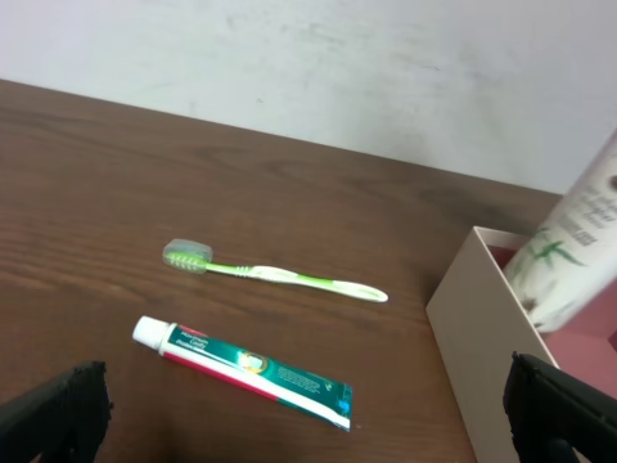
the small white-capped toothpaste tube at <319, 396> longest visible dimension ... 5.7 in
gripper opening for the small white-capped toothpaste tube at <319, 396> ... 0.8 in
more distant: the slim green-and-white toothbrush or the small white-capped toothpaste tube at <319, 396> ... the slim green-and-white toothbrush
